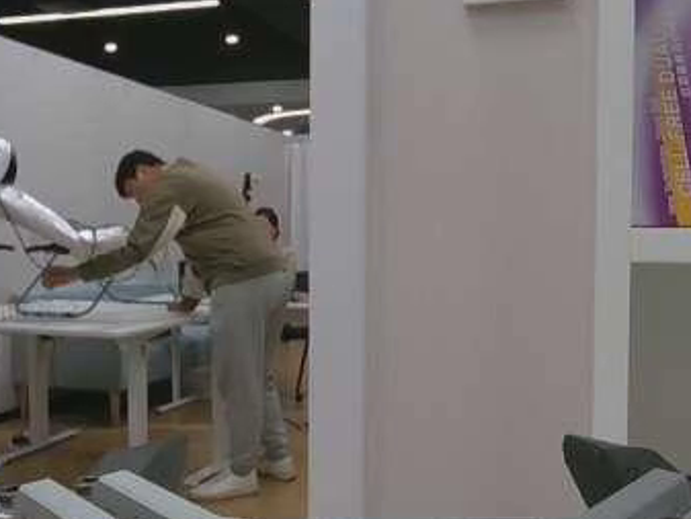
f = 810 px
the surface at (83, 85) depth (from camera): 195.7 inches
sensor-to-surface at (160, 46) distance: 271.4 inches
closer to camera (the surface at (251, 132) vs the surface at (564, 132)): The surface at (564, 132)
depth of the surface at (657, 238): 16.7 inches
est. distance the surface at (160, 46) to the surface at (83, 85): 81.3 inches
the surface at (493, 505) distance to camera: 27.8 inches
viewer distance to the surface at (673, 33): 18.5 inches
